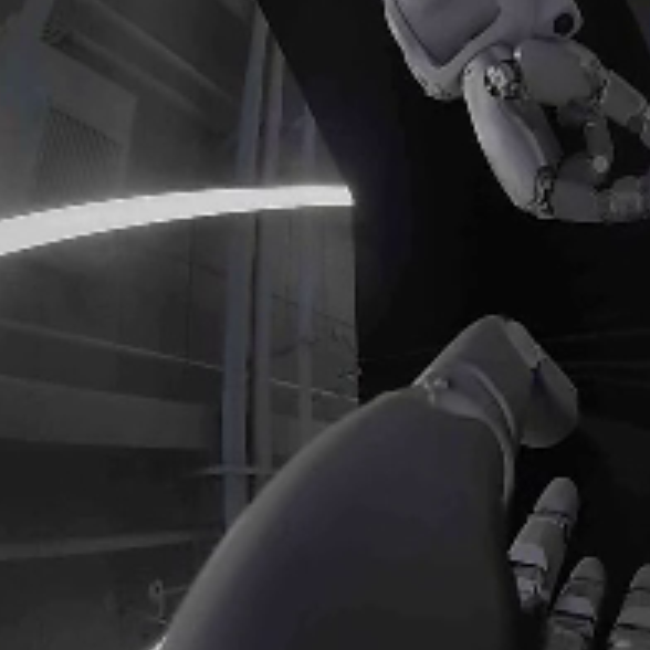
depth reading for the point at 61,296 (metres): 2.1
the point at 54,124 distance to camera (metres): 2.2
the point at 48,525 distance from lens (metres): 1.8
depth reading for the point at 61,353 (metres): 2.0
est. distance the point at 54,124 to the point at 61,353 (metres): 1.0
